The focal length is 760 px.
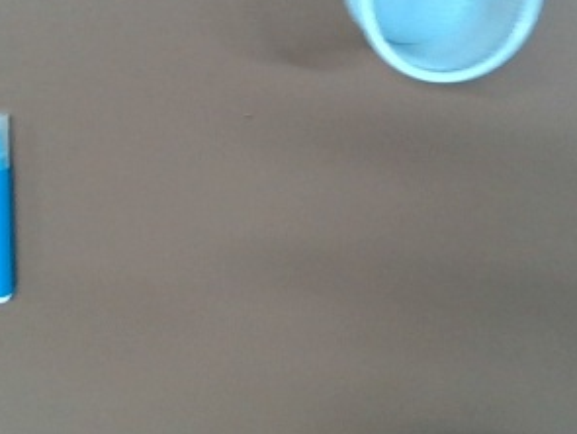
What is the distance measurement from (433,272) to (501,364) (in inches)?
3.75

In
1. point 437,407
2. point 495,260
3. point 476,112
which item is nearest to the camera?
point 476,112

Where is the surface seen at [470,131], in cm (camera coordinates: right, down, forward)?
(11.9, -5.6, 50.5)

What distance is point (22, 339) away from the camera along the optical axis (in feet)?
1.754

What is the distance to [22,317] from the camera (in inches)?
20.82

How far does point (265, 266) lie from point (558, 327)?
220mm

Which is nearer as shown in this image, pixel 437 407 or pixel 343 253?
pixel 343 253

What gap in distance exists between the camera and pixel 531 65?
0.492 m

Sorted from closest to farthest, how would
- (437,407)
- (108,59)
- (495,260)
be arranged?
(108,59) → (495,260) → (437,407)

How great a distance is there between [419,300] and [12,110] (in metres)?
0.307

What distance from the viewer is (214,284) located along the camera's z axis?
20.89 inches

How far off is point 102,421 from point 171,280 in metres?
0.129

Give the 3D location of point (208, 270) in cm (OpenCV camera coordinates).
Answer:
(-5.6, 3.7, 52.6)

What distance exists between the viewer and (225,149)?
0.496m

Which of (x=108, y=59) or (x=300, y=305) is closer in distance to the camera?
(x=108, y=59)

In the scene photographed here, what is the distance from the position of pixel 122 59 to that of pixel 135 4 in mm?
35

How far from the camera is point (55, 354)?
54.1 cm

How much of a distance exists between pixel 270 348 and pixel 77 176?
0.185 meters

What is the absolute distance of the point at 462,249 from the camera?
0.536m

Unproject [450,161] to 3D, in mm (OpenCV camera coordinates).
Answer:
(108, -37, 511)

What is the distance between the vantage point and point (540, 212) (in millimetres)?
530

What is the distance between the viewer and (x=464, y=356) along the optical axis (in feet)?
1.860

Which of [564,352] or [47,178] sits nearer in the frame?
[47,178]
